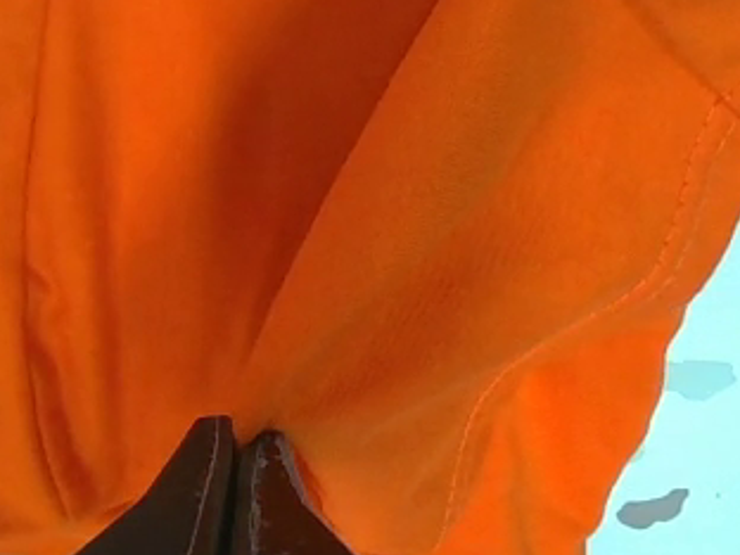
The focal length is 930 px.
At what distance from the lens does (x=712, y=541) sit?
0.264 metres

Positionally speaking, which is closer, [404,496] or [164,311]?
[404,496]

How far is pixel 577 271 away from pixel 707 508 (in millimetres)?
128

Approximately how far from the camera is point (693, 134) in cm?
17.3

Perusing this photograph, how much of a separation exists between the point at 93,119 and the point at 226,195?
31 mm

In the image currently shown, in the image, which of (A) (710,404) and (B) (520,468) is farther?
(A) (710,404)

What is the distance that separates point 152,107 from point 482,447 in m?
0.099

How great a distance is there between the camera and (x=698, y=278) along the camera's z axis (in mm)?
197

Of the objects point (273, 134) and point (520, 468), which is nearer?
point (273, 134)

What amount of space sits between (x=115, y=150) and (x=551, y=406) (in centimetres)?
10.9

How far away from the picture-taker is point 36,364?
7.63 inches

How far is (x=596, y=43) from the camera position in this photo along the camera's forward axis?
16.1cm

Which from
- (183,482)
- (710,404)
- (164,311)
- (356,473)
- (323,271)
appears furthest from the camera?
(710,404)

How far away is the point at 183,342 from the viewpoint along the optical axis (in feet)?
0.668

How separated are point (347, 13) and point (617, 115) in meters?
0.055

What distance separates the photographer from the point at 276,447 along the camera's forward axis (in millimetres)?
126

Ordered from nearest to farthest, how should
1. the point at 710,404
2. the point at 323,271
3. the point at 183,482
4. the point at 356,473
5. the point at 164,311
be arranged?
the point at 183,482, the point at 323,271, the point at 356,473, the point at 164,311, the point at 710,404

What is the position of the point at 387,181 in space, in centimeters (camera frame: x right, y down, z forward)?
(0.3, -1.5, 14.4)

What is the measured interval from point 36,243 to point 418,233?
8.6cm

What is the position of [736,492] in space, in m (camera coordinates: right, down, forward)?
(0.098, 0.058, 0.256)

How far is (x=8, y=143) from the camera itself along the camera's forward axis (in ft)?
0.587

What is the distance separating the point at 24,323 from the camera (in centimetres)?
19.0

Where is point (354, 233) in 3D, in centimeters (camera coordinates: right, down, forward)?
(-0.3, -0.7, 14.3)
